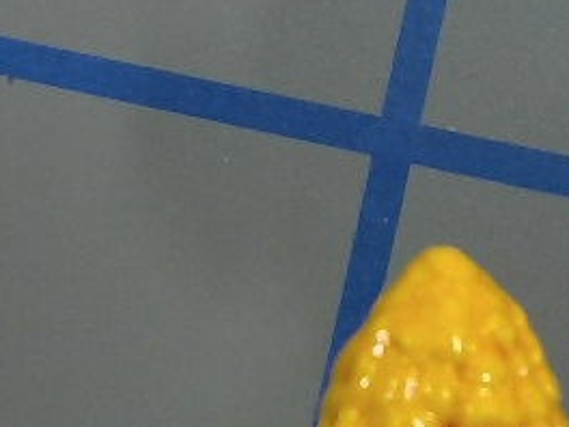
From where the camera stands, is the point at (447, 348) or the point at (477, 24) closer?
the point at (447, 348)
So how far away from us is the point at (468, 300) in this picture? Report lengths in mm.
approximately 148 mm
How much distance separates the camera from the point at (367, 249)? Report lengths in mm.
approximately 250 mm
